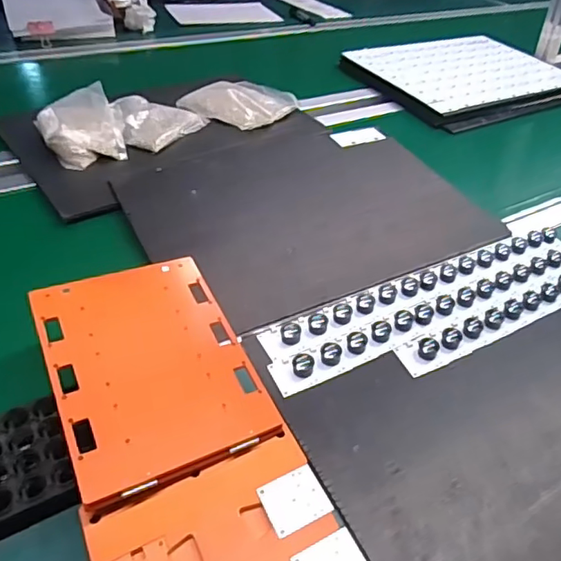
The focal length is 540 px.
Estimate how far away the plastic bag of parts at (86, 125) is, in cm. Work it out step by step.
Opposite edges: (89, 85), (126, 159)
Physical size ≈ 13.3 cm
Apparent size = √((126 - 89)² + (159 - 85)²) = 83 px
Distance from the camera = focal length × physical size / apparent size = 540 × 13.3 / 83 = 86.5 cm
